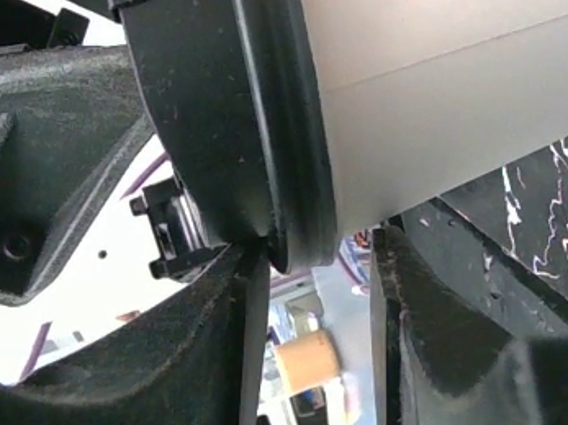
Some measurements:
What's the as-the-crow-flies distance from the spot at pixel 557,66 to the spot at pixel 105,133 in cm?
8 cm
Is the camera closer to the spot at pixel 540,228 than to the spot at pixel 220,95? Answer yes or no.
no
What is the depth value of the spot at pixel 398,393 in cm?
9 cm
distance camera the spot at pixel 30,246
(in cm)
17 cm
